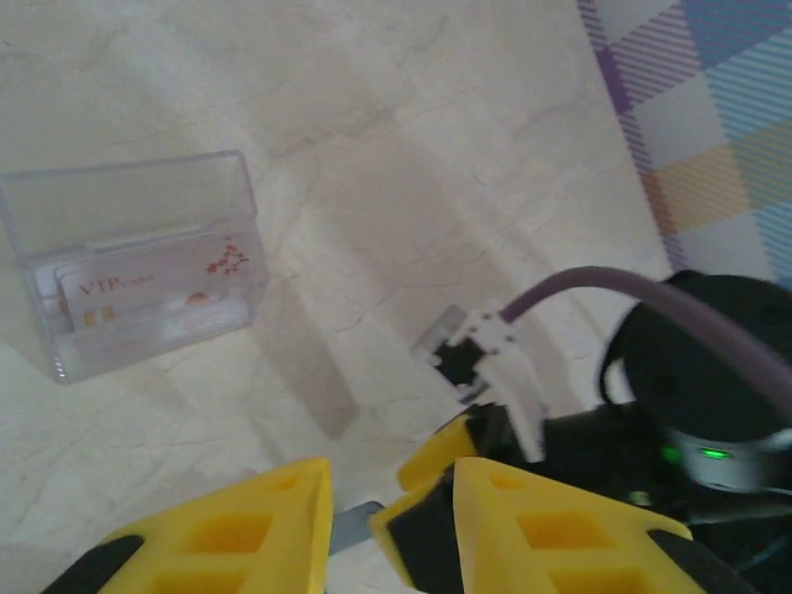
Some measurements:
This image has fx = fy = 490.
the white credit card at (121, 287) ahead of fingertips along the tool axis - 137 millimeters
the white credit card at (121, 287) left/right from fingers - left by 125 millimeters
